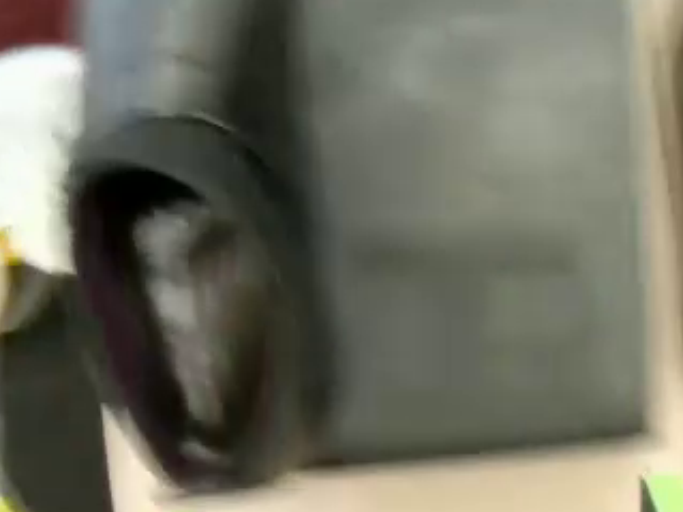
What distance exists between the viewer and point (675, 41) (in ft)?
1.16

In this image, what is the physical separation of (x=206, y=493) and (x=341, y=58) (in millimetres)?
162

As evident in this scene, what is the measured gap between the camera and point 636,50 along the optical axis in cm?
27.0

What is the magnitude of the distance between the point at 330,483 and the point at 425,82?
0.662 ft

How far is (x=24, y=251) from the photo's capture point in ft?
3.11

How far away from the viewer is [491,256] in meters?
0.29

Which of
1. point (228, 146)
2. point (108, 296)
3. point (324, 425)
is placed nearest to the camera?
point (228, 146)

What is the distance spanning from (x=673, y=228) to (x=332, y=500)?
0.21m

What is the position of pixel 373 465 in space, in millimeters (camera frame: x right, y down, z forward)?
(12, 85, 308)

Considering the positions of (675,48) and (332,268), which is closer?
(332,268)

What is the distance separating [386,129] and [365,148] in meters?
0.01

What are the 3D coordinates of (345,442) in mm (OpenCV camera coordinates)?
(1, 74, 306)

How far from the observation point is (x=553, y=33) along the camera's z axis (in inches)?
10.76

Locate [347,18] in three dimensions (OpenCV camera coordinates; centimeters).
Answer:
(0.1, -8.9, 28.4)

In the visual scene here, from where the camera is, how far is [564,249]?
11.16 inches

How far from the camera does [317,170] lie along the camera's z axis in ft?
0.97

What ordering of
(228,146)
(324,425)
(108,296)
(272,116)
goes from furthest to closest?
(324,425) > (272,116) > (108,296) > (228,146)

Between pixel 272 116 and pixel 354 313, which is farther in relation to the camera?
pixel 354 313

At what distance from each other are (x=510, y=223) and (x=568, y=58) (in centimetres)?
6.5

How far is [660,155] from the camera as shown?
1.180 feet

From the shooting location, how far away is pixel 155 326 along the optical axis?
0.889ft

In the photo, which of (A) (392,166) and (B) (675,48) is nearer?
(A) (392,166)

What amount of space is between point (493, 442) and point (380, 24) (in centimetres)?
16.6
